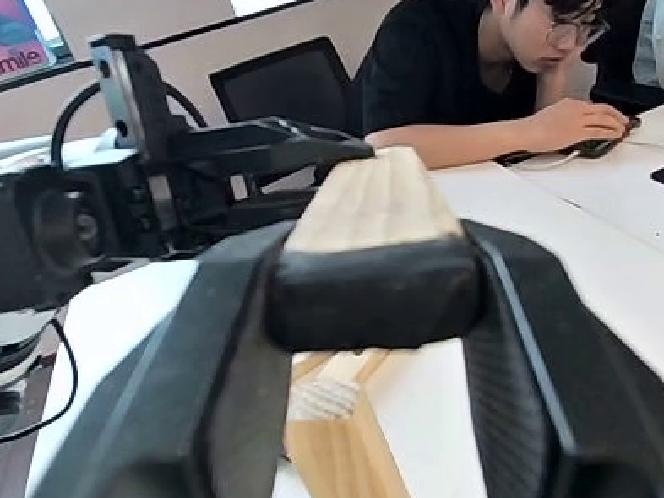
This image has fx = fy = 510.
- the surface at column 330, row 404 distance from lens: 21.0 cm
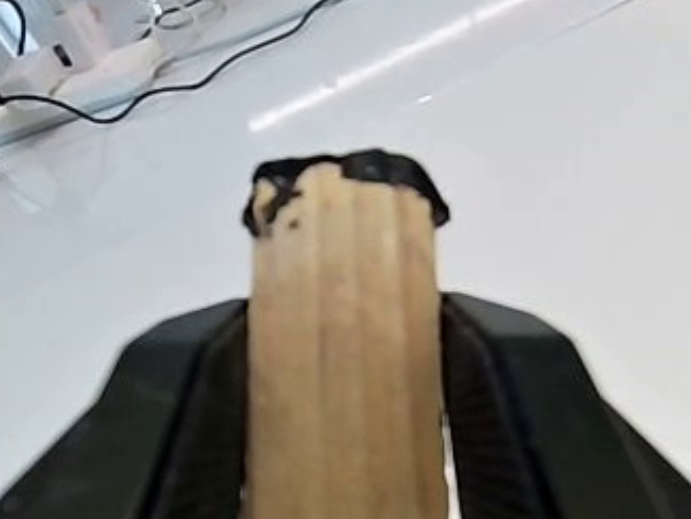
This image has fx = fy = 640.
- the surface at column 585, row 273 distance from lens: 25.6 cm
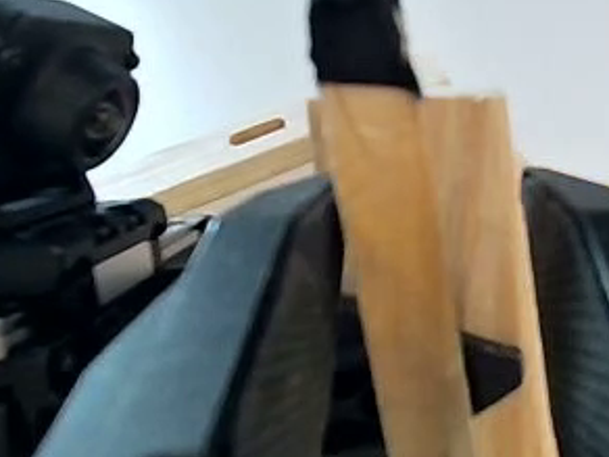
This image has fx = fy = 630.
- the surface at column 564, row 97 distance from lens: 33.7 cm
